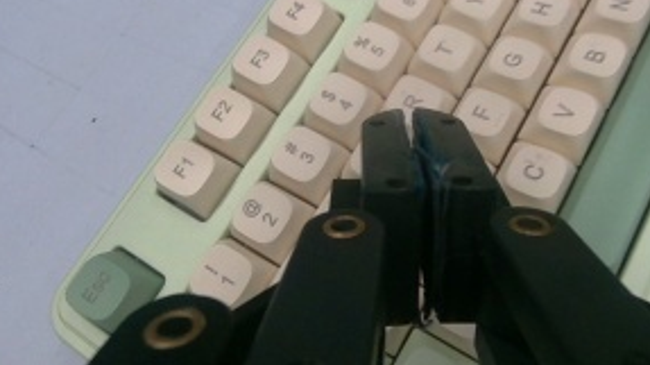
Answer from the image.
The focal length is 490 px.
Query: If you scanned the image starting at its left edge, which would you reach last, the green space bar or the key seen at (193, 173)?
Result: the green space bar
Query: To stop the key seen at (193, 173) from being pushed sideways into the green space bar, which side of the key seen at (193, 173) should a stopper go on, right or left, as the camera sees it?
Result: right
Query: Suppose the left side of the image were blacked out. Would the part of the keyboard seen at (567, 26) be hidden?
Result: no
